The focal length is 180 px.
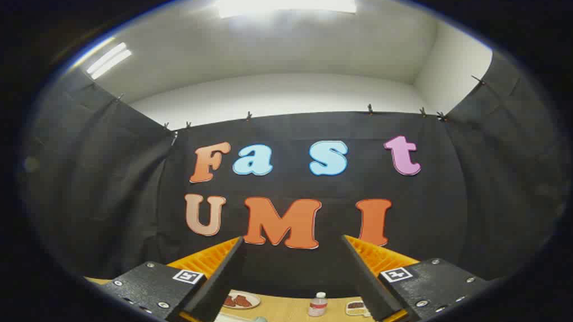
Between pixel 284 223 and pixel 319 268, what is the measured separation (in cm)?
27.8

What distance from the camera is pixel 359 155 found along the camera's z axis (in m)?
0.858

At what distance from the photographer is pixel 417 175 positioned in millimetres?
751

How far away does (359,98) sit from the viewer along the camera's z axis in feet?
6.002

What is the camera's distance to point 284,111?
5.849 feet

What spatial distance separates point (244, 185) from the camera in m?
0.895

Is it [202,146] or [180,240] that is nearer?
[180,240]

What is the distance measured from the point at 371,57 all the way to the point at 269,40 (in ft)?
4.000

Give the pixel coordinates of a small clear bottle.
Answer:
[318,304]

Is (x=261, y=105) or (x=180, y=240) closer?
(x=180, y=240)

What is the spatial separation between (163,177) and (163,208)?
9.36 inches

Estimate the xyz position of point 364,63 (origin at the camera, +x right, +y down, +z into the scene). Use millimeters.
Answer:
(957, -1416, 1842)

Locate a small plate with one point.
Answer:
(242,300)

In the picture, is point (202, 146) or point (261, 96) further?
point (261, 96)

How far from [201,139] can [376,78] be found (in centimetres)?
223.2

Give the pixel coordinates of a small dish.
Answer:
(356, 307)

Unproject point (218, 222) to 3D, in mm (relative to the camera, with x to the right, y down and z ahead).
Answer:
(-344, 347, 832)

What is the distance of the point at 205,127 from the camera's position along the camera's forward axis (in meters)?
1.150

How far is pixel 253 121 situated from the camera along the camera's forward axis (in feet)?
3.503

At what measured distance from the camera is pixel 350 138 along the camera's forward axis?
35.88 inches
